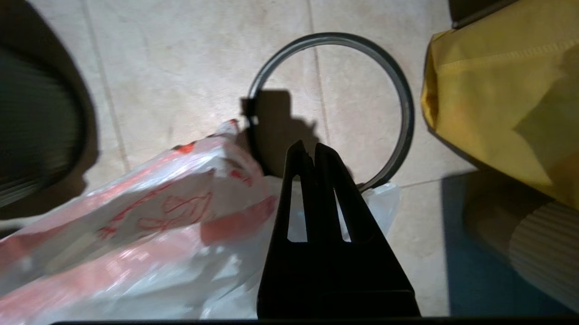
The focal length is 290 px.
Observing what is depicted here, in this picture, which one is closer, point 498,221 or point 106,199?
point 106,199

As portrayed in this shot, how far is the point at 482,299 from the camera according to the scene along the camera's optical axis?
1.734ft

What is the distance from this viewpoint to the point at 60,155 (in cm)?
36.8

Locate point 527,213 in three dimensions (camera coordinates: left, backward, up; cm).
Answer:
(-32.7, -40.0, -7.1)

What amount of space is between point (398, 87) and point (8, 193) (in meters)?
0.511

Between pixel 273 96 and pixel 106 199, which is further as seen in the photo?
pixel 273 96

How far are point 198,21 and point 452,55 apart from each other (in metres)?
0.347

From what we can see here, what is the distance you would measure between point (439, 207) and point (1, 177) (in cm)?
57.8

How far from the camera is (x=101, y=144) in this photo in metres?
0.418

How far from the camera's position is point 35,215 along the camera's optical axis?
0.425 m

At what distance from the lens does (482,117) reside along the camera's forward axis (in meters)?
0.375

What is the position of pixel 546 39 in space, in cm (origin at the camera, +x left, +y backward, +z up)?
(-24.7, -28.0, 11.9)

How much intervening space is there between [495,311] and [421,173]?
1.073ft

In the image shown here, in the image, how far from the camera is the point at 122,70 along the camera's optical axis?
0.405 metres

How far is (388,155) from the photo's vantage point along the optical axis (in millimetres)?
467

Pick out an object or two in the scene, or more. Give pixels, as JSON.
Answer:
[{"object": "crumpled bag", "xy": [158, 216]}, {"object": "hoop", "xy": [405, 103]}]

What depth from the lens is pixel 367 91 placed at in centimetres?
44.7

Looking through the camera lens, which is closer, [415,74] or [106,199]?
[106,199]
